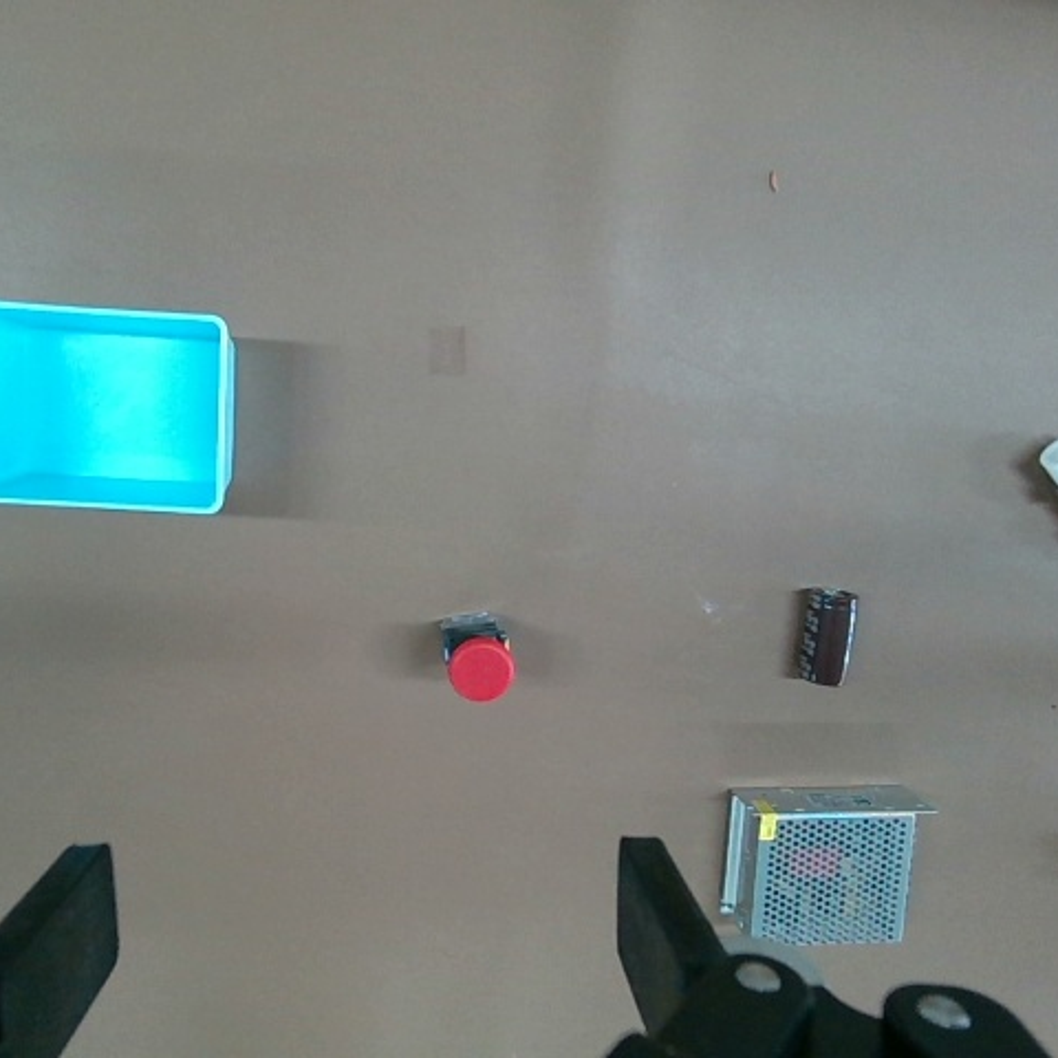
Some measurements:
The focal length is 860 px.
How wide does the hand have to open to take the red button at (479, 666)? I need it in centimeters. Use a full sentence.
The breadth of the red button at (479, 666) is about 3.9 centimeters.
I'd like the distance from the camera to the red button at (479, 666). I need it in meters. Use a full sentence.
Relative to the camera, the red button at (479, 666) sits at a depth of 0.503 meters.
